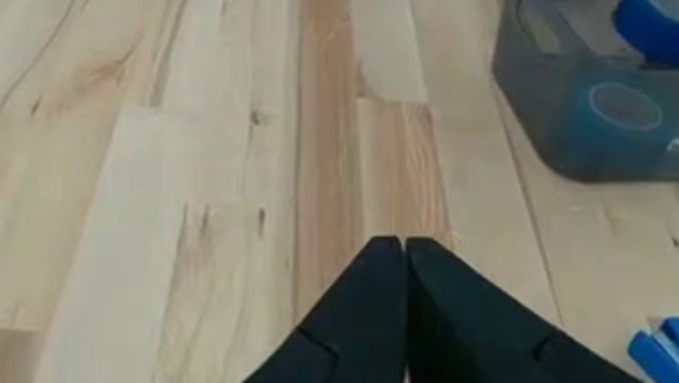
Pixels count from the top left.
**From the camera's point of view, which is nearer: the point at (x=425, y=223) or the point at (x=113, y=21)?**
the point at (x=425, y=223)

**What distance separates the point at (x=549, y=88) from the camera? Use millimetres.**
405 mm

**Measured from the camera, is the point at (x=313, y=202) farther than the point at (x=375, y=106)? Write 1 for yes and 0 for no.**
0

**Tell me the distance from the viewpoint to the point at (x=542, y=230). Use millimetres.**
384 mm

